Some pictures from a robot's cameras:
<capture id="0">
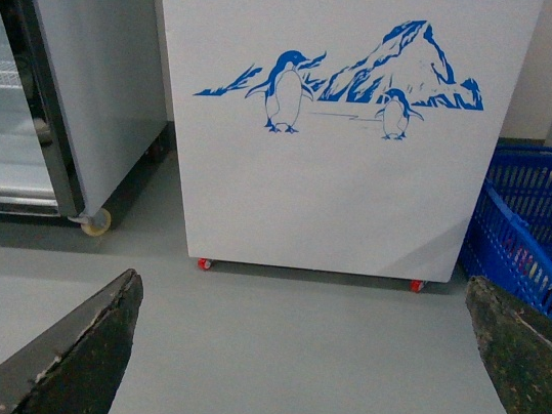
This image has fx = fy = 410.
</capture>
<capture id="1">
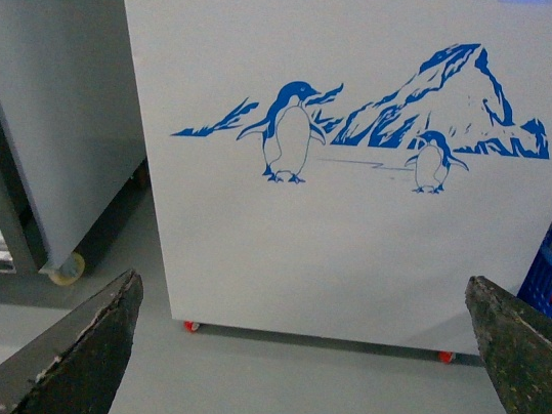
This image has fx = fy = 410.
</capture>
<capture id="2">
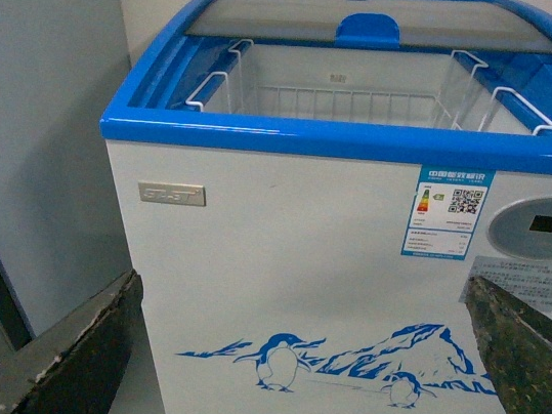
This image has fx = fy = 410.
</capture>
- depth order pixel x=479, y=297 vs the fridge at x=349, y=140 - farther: The fridge at x=349, y=140.
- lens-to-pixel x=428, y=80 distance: 82.6 centimeters.
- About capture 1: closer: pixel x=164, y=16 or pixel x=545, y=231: Pixel x=164, y=16.
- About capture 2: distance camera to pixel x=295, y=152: 37.6 centimeters.
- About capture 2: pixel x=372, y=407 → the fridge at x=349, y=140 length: 40.4 centimeters.
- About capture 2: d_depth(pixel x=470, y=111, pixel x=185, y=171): 25.4 centimeters.
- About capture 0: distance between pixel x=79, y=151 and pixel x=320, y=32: 48.9 centimeters.
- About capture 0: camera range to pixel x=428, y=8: 52.4 centimeters.
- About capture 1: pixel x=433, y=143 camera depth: 44.1 centimeters.
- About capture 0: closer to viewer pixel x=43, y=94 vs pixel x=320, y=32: Pixel x=320, y=32.
